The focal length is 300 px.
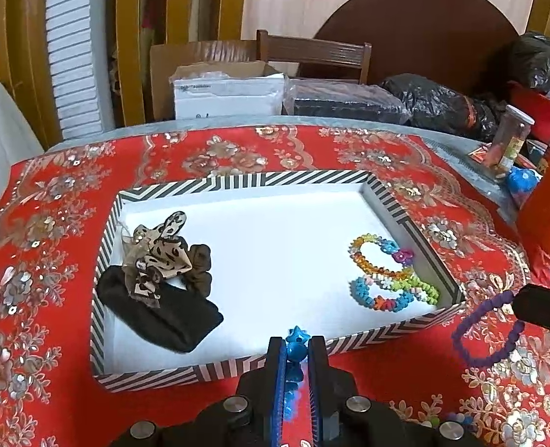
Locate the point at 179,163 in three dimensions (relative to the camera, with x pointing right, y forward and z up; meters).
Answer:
(-0.149, 0.452, 0.097)

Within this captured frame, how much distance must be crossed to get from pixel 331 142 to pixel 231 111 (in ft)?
0.877

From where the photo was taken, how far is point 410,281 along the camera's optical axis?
0.288 m

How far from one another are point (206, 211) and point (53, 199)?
0.869ft

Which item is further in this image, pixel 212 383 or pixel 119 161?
pixel 119 161

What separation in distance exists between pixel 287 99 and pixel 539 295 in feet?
2.157

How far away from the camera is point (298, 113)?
2.208 feet

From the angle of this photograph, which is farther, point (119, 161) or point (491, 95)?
point (491, 95)

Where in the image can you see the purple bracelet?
(487, 331)

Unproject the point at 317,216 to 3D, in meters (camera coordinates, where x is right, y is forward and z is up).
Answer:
(0.051, 0.365, 0.009)

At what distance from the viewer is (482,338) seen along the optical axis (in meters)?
0.246

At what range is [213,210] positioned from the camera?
14.10 inches

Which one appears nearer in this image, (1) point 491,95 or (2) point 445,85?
(1) point 491,95

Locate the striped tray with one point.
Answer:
(247,364)

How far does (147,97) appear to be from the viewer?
0.969 metres

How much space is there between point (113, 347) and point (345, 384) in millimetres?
216

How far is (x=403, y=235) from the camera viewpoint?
1.096 ft

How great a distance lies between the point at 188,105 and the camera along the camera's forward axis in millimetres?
645

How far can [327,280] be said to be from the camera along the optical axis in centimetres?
29.1
